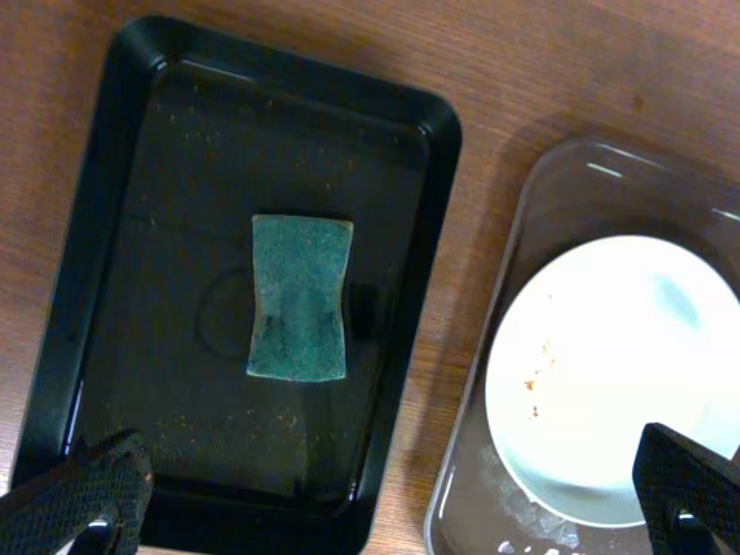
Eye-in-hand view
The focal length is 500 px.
1. Along the direction of approach, how far does the green sponge at [299, 244] lie ahead of the tips? Answer in a sentence.
The forward offset of the green sponge at [299, 244] from the gripper's fingertips along the approach axis is 186 millimetres.
2. L/R offset to the green sponge at [299, 244] from the tips? Answer in a sentence.
For the fingers to line up with the green sponge at [299, 244], the hand should shift 52 millimetres to the left.
